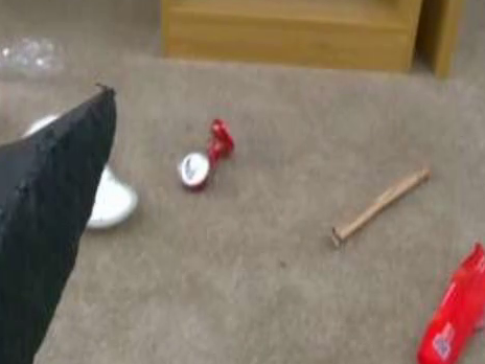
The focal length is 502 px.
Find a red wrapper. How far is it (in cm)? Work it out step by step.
Position in the image: (460, 314)
Edge pixels: (436, 311), (476, 332)
Apparent size = √((476 − 436)² + (332 − 311)²) = 45 px
Physical size ≈ 5.7 cm
Depth = focal length × physical size / apparent size = 502 × 5.7 / 45 = 63.6 cm
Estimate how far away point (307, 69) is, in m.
1.166
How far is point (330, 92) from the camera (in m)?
1.107
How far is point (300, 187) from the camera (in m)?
0.862
